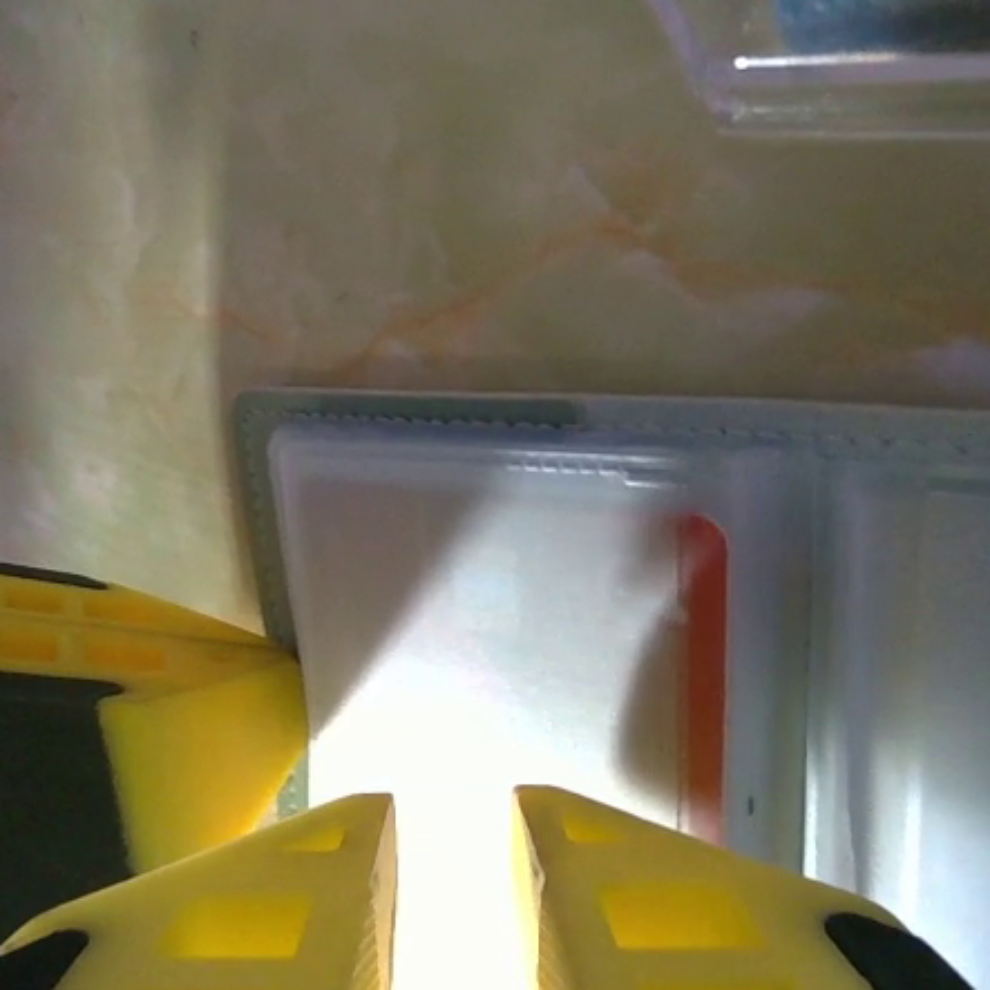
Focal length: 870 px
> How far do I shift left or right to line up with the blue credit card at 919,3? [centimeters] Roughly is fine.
Just about 3cm to the right.
